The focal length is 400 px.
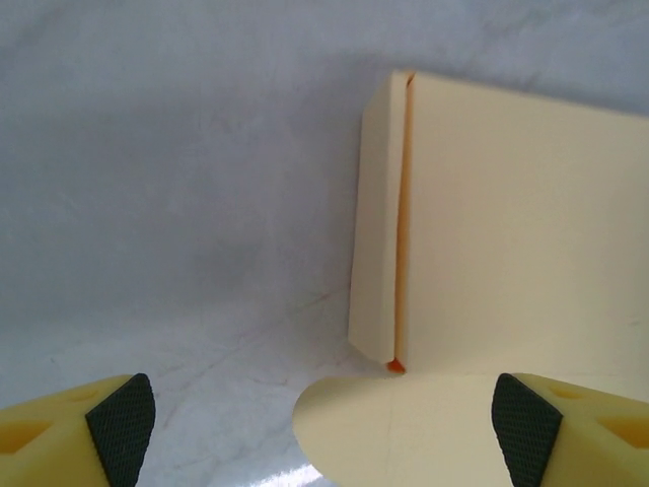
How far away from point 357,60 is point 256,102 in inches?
1.99

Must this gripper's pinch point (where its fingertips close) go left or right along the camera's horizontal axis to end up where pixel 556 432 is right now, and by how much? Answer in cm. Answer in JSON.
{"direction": "right", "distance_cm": 4.1}

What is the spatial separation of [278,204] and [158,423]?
9.8 centimetres

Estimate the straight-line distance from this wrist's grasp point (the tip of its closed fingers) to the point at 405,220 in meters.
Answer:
0.07

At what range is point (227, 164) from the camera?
0.16 m

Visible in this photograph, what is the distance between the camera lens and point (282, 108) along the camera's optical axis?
169 mm

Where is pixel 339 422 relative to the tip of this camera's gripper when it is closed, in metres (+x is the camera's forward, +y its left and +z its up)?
(0.030, -0.006, -0.020)

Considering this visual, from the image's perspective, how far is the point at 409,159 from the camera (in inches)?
5.32

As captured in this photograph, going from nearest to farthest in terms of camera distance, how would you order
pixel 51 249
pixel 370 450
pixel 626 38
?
pixel 370 450 → pixel 51 249 → pixel 626 38

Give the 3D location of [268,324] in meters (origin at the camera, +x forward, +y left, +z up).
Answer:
(0.164, 0.021, -0.033)

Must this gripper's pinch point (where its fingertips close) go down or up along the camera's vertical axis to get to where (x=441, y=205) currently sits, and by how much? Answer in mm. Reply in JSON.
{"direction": "up", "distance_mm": 49}

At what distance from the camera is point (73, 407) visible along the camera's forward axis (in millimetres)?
73

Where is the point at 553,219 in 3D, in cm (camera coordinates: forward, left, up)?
(14.6, -8.7, 0.9)

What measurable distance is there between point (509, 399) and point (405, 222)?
64 mm

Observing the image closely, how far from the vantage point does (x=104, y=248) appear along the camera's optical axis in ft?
0.50

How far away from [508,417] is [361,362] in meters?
0.09

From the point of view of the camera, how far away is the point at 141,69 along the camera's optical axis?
15.8cm

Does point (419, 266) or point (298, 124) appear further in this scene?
point (298, 124)

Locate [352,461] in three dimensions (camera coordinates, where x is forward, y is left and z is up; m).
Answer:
(0.123, -0.011, -0.067)

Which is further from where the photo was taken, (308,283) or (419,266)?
(308,283)

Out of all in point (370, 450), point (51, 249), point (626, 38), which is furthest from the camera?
point (626, 38)

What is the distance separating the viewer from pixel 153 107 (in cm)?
15.8

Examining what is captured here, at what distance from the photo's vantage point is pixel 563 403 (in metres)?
0.07

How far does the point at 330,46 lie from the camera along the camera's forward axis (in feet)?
0.57

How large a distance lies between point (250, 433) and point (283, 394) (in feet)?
0.07

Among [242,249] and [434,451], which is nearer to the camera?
[434,451]

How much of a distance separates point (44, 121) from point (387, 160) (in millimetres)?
129
